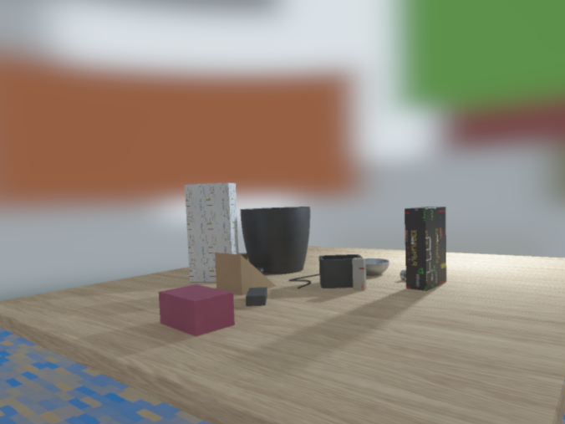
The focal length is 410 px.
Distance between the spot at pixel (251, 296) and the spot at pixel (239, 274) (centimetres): 10.7
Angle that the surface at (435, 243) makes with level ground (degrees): 90
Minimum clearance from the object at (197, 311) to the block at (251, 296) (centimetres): 8.5
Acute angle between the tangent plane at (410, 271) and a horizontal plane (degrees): 90
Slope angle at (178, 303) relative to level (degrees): 90
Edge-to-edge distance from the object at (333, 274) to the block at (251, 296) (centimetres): 13.0
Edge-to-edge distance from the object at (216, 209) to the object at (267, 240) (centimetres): 4.2
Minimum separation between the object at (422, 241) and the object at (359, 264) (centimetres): 8.4
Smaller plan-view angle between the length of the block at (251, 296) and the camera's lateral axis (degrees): 89
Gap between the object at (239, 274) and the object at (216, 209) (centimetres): 4.4
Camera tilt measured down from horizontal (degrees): 2
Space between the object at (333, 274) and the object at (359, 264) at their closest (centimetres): 1.1
